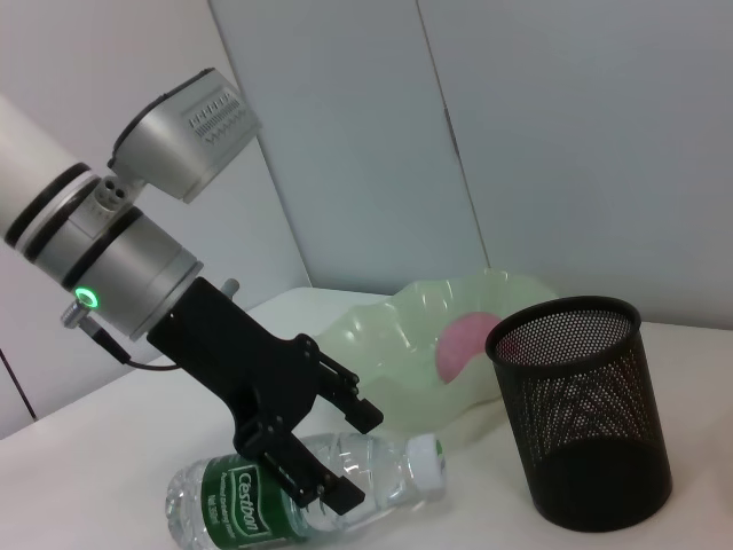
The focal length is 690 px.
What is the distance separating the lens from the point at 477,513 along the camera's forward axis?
41.8 cm

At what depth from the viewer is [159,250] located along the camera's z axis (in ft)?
1.193

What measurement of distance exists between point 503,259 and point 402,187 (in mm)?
148

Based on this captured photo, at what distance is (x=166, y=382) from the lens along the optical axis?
0.805m

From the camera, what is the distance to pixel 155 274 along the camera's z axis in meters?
0.357

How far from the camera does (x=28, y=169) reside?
1.113 feet

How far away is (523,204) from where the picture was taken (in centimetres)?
63.7

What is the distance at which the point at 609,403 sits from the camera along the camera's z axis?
351 mm

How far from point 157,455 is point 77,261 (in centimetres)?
33.2

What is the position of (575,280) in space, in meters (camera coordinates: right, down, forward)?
(0.182, 0.003, 0.630)

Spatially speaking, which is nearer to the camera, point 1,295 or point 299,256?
point 1,295

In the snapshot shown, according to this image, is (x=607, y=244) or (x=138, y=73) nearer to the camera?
(x=607, y=244)

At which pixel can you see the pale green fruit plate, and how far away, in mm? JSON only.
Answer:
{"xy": [401, 327], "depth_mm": 660}

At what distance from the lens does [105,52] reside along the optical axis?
84.3 cm

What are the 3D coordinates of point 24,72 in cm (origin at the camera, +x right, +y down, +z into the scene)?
(-39.6, -23.1, 79.3)

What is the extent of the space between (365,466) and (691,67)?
0.341 m

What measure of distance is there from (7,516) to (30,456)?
0.118 meters

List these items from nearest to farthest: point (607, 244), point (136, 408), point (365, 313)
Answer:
point (607, 244) → point (365, 313) → point (136, 408)
